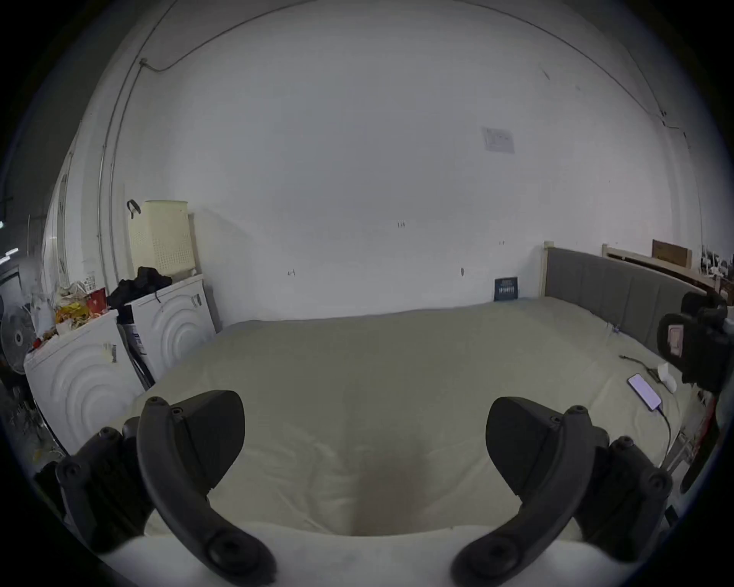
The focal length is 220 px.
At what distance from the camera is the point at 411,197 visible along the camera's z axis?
1072 millimetres

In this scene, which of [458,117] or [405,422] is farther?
[458,117]

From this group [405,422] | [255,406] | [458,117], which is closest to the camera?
[405,422]

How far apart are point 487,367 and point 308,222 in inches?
42.58

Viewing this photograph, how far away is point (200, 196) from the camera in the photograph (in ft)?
3.54

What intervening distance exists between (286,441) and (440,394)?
16.05 inches

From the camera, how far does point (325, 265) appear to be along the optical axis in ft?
3.88

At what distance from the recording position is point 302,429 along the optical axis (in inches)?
17.51

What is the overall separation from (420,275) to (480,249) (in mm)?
393

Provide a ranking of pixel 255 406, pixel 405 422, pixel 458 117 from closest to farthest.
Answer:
pixel 405 422, pixel 255 406, pixel 458 117

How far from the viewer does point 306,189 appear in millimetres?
1076

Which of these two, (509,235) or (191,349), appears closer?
(191,349)

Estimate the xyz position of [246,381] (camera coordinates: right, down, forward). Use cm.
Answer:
(-41.7, 29.9, 63.1)

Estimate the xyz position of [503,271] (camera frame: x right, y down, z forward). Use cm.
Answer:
(82.6, -14.0, 115.3)

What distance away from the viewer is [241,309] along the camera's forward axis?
4.183 feet

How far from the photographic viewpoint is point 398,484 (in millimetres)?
297

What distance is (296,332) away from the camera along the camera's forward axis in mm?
1026

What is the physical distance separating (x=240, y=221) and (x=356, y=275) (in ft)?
2.61

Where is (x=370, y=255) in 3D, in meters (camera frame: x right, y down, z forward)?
(0.016, -0.211, 1.160)

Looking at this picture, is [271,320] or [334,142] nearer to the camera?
[334,142]

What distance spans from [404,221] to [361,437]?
1012mm

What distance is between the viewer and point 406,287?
3.924ft

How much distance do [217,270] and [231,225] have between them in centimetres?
31.9
